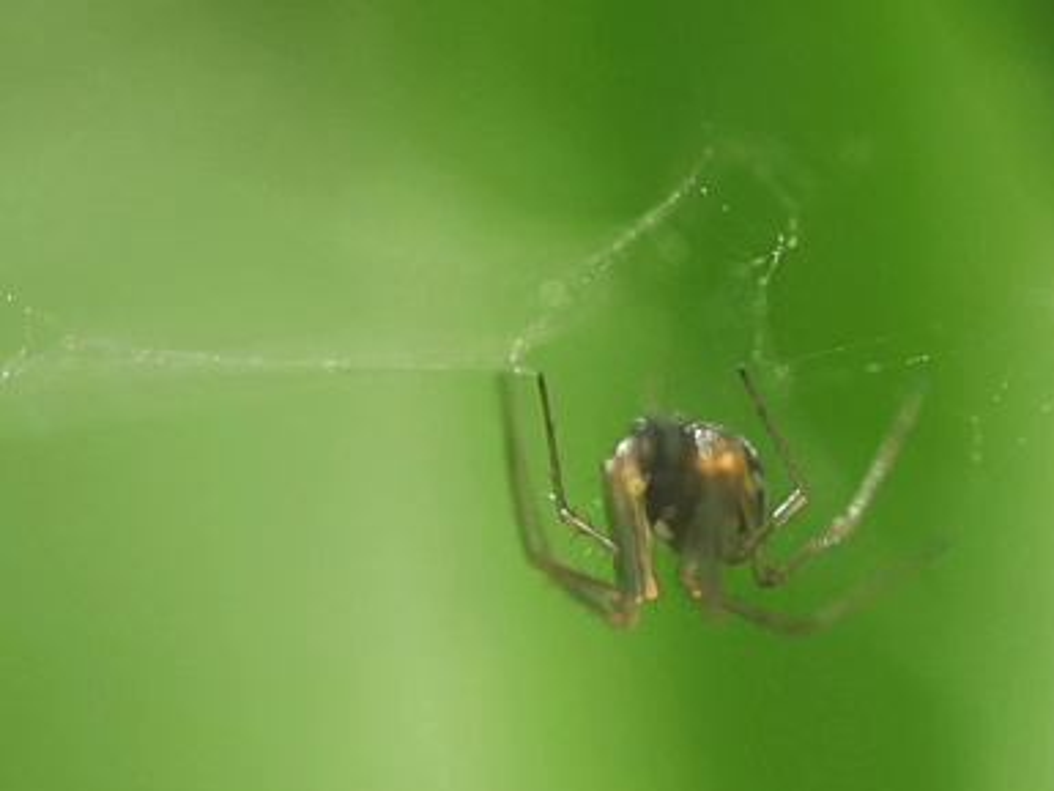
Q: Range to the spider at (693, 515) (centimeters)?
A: That's 8.5 centimeters.
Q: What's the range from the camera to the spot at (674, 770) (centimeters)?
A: Estimated at 9.0 centimeters.
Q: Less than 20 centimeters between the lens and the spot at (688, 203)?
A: Yes
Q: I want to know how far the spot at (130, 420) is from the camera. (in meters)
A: About 0.085 meters.
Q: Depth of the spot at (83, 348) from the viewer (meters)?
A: Depth: 0.084 meters.
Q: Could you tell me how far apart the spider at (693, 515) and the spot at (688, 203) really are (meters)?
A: It comes to 0.011 meters.
